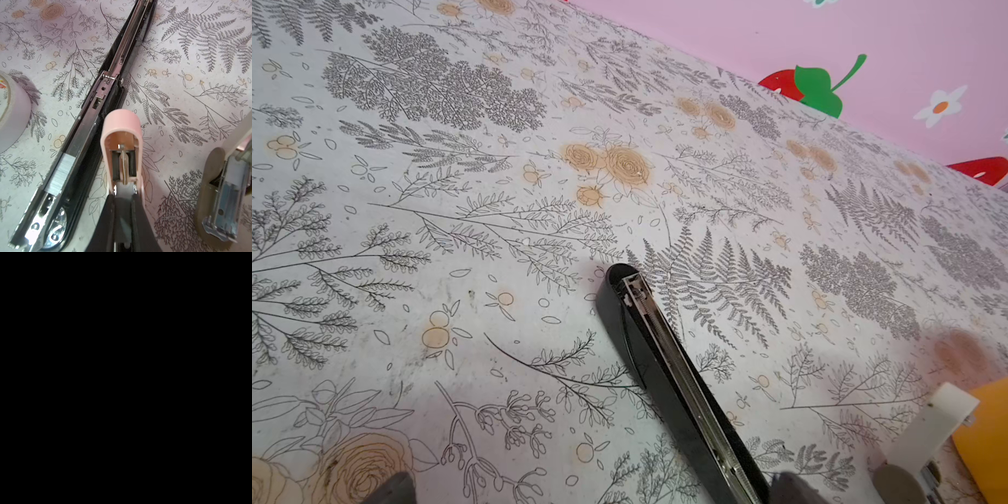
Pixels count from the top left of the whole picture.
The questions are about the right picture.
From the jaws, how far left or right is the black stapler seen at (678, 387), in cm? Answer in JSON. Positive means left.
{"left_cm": -4.4}
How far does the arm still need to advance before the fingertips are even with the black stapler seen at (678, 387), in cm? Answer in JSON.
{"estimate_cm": 8.7}
